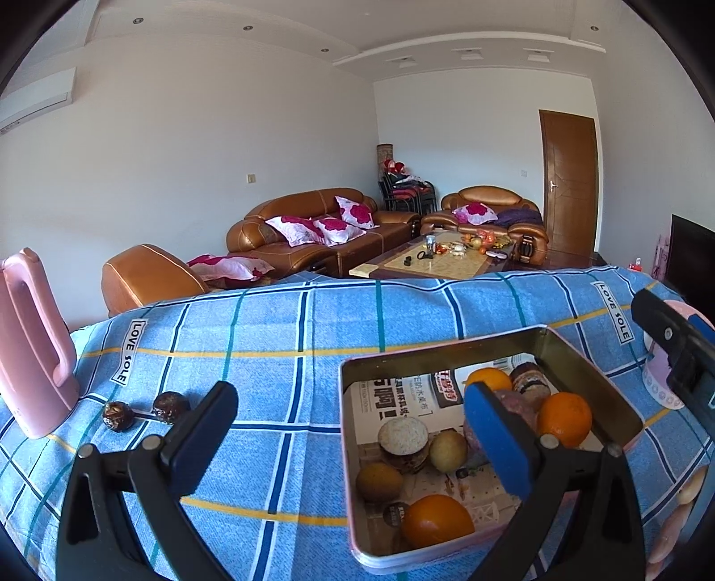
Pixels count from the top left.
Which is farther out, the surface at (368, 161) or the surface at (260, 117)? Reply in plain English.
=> The more distant is the surface at (368, 161).
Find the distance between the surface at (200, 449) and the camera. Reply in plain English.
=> About 0.07 m from the camera.
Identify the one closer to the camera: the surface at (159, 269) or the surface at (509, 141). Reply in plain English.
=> The surface at (159, 269) is the nearer one.
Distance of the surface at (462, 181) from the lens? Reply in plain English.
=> Maybe 3.54 m.
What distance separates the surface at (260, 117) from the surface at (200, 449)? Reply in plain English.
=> roughly 3.07 m
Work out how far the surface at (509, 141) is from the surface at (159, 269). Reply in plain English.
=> Somewhere around 4.27 m.
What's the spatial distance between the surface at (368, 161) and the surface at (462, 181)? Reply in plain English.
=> Roughly 1.47 m.
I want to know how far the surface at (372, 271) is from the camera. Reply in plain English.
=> The camera is 1.47 m from the surface at (372, 271).
